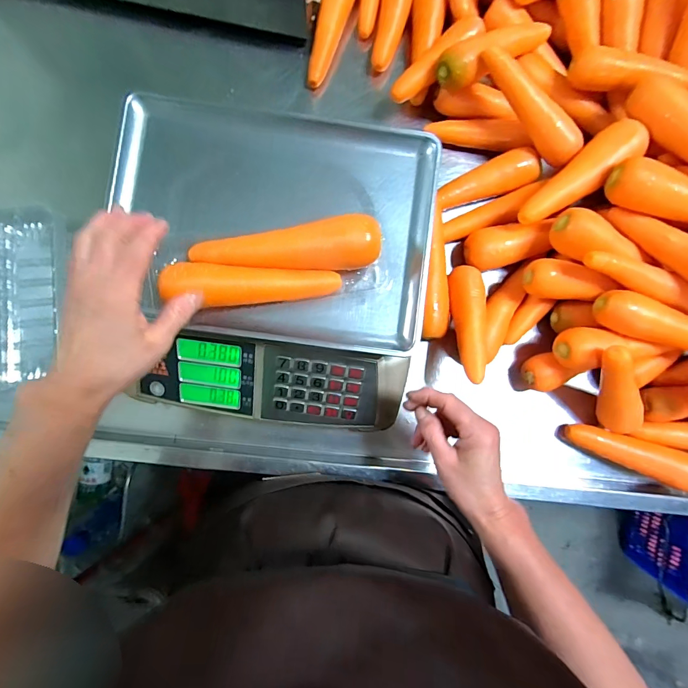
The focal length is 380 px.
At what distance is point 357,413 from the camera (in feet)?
1.484

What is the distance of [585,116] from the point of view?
521 mm

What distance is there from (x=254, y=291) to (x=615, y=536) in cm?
158.2

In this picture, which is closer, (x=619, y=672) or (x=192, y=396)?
(x=619, y=672)

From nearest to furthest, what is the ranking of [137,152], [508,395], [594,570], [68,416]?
1. [68,416]
2. [137,152]
3. [508,395]
4. [594,570]

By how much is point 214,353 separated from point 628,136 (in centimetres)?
56.5

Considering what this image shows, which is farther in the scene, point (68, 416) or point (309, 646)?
point (68, 416)

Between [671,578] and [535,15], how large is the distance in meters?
1.484

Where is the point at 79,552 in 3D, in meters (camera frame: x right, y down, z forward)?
(-0.527, 0.415, 0.749)

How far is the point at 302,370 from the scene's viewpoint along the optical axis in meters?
0.433

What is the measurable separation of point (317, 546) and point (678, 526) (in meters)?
1.318

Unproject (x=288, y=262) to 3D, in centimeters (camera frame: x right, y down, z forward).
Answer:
(-5.5, -8.0, 37.0)

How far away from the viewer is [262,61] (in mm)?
555

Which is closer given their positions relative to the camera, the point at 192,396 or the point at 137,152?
the point at 137,152

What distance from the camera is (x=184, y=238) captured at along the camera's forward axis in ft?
1.292

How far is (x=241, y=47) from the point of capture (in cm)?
56.2

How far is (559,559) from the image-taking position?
134.0 centimetres

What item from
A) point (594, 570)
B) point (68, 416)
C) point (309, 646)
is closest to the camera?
point (309, 646)

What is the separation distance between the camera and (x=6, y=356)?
47.2 cm

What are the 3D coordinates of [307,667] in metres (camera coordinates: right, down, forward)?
(-0.018, 0.157, 0.183)

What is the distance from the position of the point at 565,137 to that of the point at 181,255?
0.484 metres

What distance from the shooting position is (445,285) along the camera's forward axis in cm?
48.0

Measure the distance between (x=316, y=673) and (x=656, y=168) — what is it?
562mm
